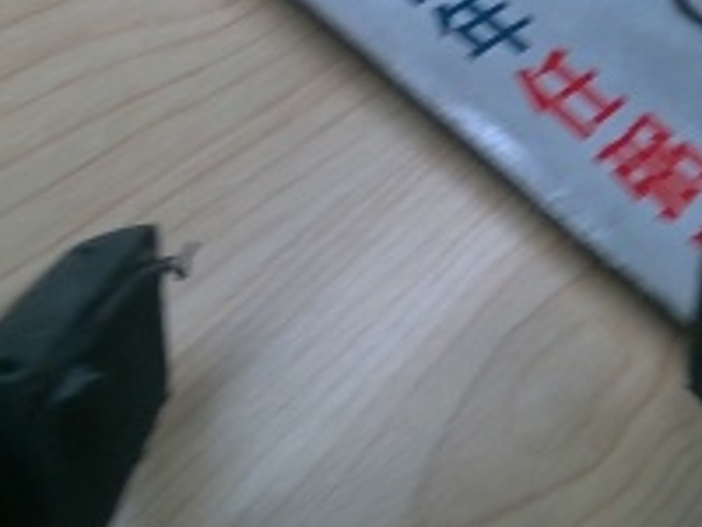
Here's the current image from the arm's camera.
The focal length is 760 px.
What distance is the surface at (15, 43) from the camera at? -> 142 millimetres.
distance from the surface at (15, 43) to the surface at (324, 184)? -> 66 millimetres.
From the camera, how far is the surface at (247, 198)? -> 129 millimetres.
What depth would a depth sensor at the camera report for the surface at (145, 40)? -> 143 millimetres.
The surface at (324, 184) — depth? -> 131 millimetres.
